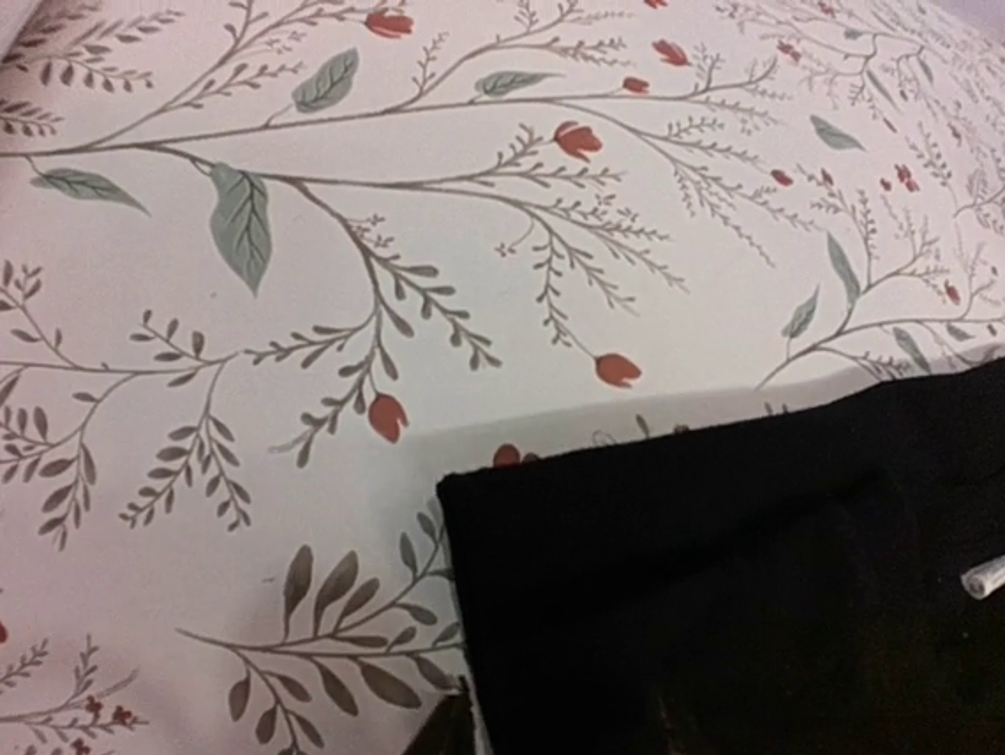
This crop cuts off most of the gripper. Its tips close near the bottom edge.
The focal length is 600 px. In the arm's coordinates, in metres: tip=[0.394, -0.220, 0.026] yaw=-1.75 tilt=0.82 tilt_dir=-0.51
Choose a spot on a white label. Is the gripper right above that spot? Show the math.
White label: pixel (993, 574)
Where the gripper would land: (522, 700)
Error right in the image ≈ 0.154 m
Error up in the image ≈ 0.020 m
Image right, in the arm's axes = (cos(yaw), sin(yaw)) = (cos(-1.75), sin(-1.75)) = (-0.178, -0.984)
Image up, in the arm's axes = (-sin(yaw), cos(yaw)) = (0.984, -0.178)
Move = error right · image right + error up · image up = 0.154 · (-0.178, -0.984) + 0.020 · (0.984, -0.178) = (-0.008, -0.155) m
Goal = tip + move = (0.394, -0.220) + (-0.008, -0.155) = (0.386, -0.375) m
Length of the move = √((-0.008)² + (-0.155)²) = 0.155 m
Lined up (within 0.02 m)? 0.155 ≥ 0.02, so no
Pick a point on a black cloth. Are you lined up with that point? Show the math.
Black cloth: pixel (762, 572)
Where the gripper would land: (522, 700)
Error right in the image ≈ 0.050 m
Error up in the image ≈ 0.026 m
Image right, in the arm's axes = (cos(yaw), sin(yaw)) = (cos(-1.75), sin(-1.75)) = (-0.178, -0.984)
Image up, in the arm's axes = (-sin(yaw), cos(yaw)) = (0.984, -0.178)
Move = error right · image right + error up · image up = 0.050 · (-0.178, -0.984) + 0.026 · (0.984, -0.178) = (0.017, -0.054) m
Goal = tip + move = (0.394, -0.220) + (0.017, -0.054) = (0.411, -0.274) m
Length of the move = √(0.017² + (-0.054)²) = 0.057 m
Lined up (within 0.02 m)? 0.057 ≥ 0.02, so no
